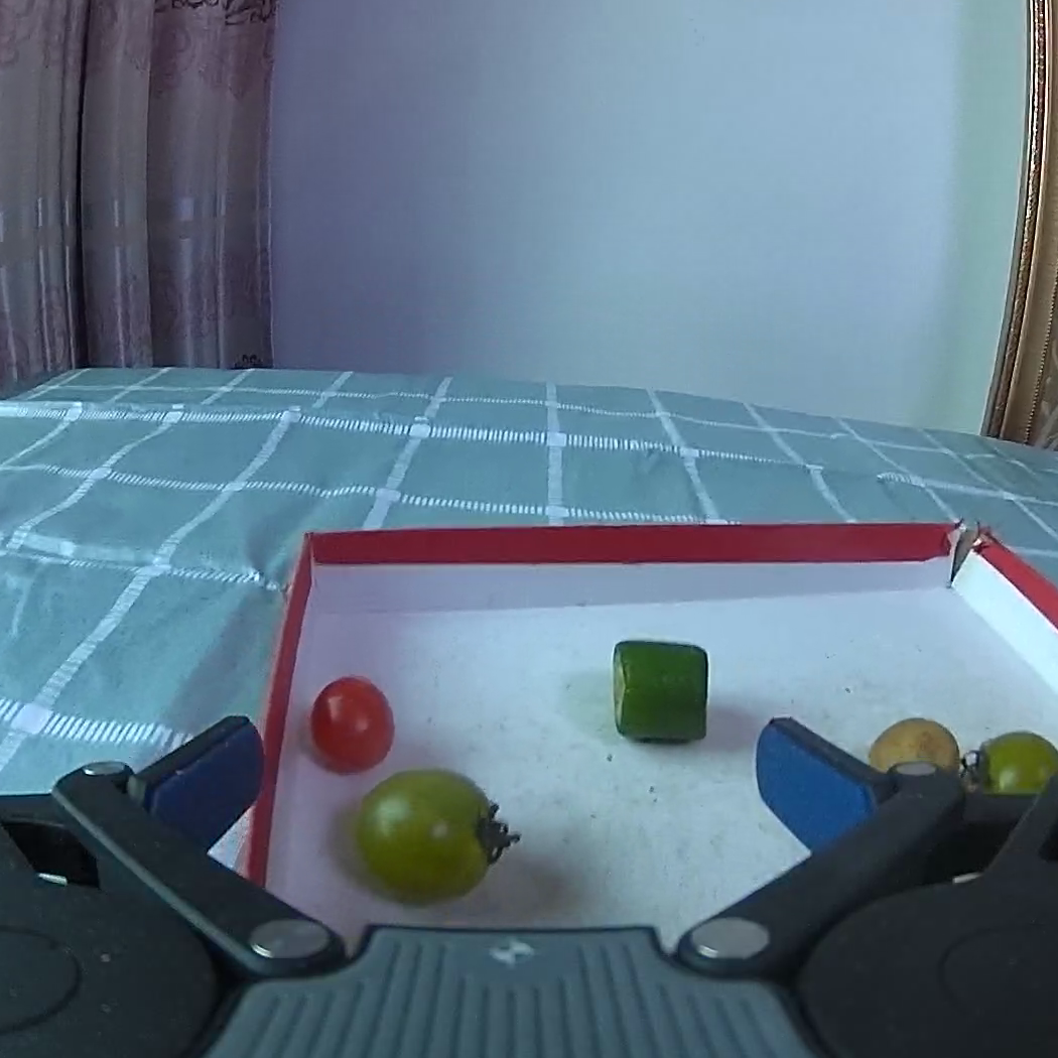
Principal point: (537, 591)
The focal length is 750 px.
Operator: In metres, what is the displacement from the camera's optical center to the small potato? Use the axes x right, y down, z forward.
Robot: [0.127, 0.063, 0.206]
